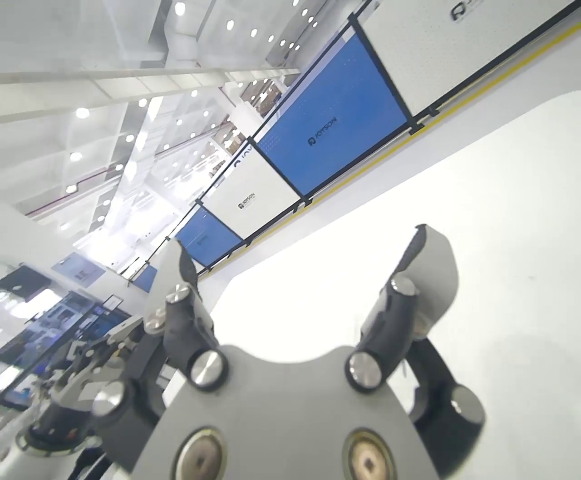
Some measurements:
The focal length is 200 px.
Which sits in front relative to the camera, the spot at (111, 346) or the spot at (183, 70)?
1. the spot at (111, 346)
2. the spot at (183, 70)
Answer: 1
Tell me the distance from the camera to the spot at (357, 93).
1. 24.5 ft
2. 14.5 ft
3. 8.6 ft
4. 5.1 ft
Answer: 4
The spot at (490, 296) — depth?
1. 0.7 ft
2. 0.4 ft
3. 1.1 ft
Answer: 1
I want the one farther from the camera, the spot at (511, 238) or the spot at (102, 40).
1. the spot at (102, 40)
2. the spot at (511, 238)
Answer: 1
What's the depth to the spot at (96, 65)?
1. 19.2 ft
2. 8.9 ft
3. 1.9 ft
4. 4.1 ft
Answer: 2
